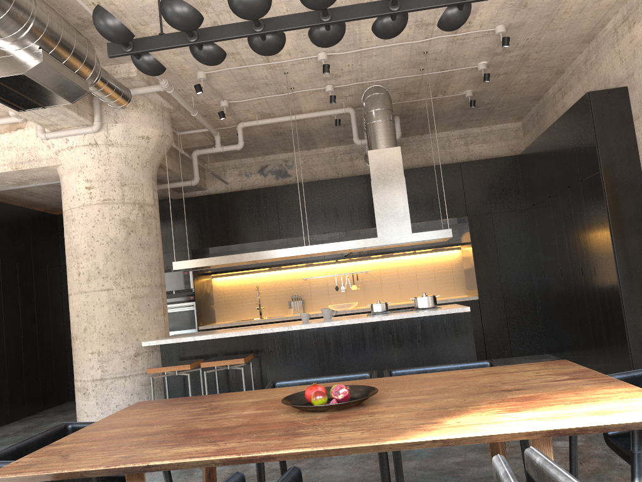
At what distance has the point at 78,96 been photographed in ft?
15.1

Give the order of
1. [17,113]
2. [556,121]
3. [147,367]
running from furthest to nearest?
[556,121], [147,367], [17,113]

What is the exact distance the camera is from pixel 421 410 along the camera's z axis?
2181 mm

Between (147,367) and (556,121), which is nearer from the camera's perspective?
(147,367)

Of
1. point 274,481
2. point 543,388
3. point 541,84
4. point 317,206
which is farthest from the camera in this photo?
point 317,206

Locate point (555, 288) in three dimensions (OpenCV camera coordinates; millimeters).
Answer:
(3180, 643, 7551)

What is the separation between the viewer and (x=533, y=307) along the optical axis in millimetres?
8296

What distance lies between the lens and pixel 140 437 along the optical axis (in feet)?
7.46

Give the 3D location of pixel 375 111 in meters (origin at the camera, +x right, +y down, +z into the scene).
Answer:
(0.62, -1.47, 6.29)

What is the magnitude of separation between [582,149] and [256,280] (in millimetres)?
5692

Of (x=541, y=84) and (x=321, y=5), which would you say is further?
(x=541, y=84)

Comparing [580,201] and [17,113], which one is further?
[580,201]

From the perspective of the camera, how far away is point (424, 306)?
6089 mm

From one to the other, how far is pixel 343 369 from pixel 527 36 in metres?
4.13

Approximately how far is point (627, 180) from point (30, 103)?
18.5ft

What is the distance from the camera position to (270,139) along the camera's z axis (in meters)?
8.96

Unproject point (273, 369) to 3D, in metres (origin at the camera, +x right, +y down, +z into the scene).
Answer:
(-0.50, 1.35, 5.85)

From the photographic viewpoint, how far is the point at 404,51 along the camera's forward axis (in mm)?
6131

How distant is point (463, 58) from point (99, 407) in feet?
18.5

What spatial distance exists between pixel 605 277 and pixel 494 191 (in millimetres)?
2873

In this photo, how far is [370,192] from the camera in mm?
8667

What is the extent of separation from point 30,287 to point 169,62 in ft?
14.6

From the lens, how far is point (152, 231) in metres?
6.48
